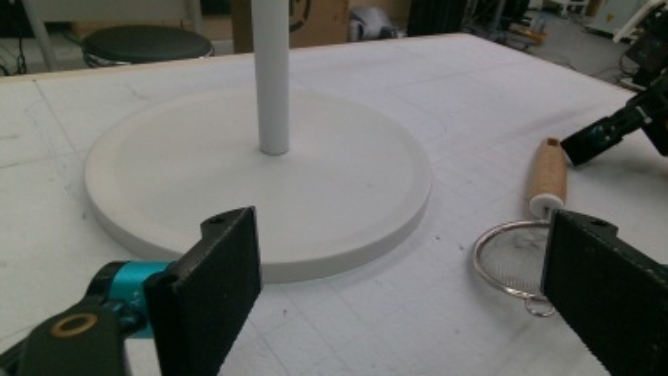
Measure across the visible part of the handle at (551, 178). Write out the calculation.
Real size ≈ 2.3 cm
Edge pixels: (532, 178), (566, 178)
Size in pixels = 566 - 532 = 34 px
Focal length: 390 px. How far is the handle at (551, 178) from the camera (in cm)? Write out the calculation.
Depth = focal length × real size / size in pixels = 390 × 2.3 / 34 = 26.4 cm
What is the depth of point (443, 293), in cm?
18.9
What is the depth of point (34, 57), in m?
1.68
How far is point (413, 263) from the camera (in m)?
0.20
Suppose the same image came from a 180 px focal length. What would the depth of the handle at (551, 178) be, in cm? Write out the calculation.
Depth = focal length × real size / size in pixels = 180 × 2.3 / 34 = 12.2 cm
